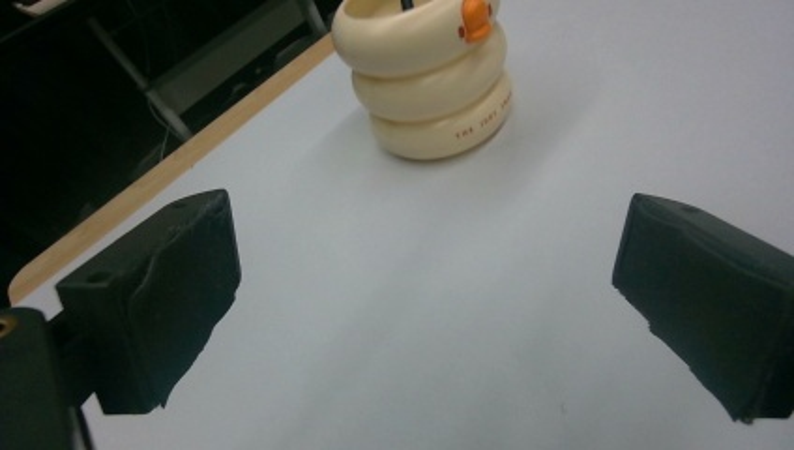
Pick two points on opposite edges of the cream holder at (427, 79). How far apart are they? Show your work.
True size ≈ 10.3 cm
Opposite edges: (352, 80), (510, 80)
Size in pixels = 510 - 352 = 158 px
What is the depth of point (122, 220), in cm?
36.3
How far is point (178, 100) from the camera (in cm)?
162.0
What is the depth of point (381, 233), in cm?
25.3
